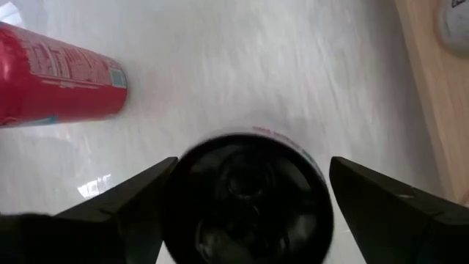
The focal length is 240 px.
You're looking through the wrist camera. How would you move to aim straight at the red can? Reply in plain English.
It needs 12.5cm left and 3.1cm up.

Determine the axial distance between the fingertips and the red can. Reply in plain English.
It's 6.5cm.

